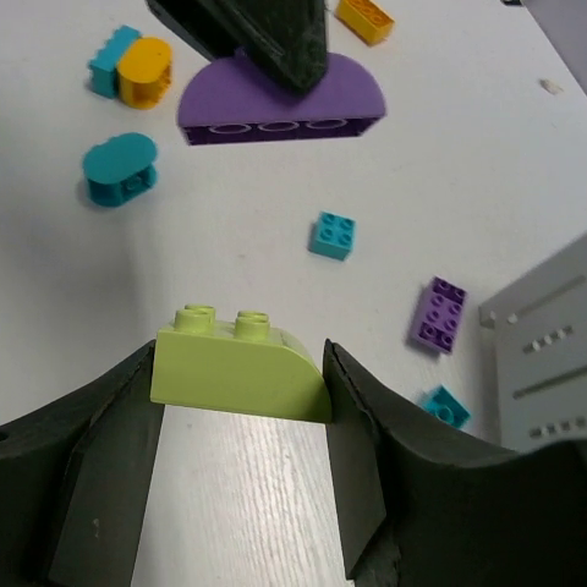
Which way, left or right, should you tell someone standing in front of the camera and facing it to turn so the mid-frame purple brick @ (438,317) is straight ahead?
[A] left
[B] right

A

If this photo were printed on thin paper and held up to a light, would the mid-frame purple brick @ (438,317) look to the left or right of the lime green brick @ (245,366) when seen from the front?
[A] left
[B] right

B

Suppose a laser rangefinder on the camera measures both. Which reflection returns sooner, the mid-frame purple brick @ (438,317) or the lime green brick @ (245,366)?
[A] the lime green brick
[B] the mid-frame purple brick

A

If the camera fired its flash, would the mid-frame purple brick @ (438,317) catch more of that light than the lime green brick @ (245,366)?
[A] yes
[B] no

B

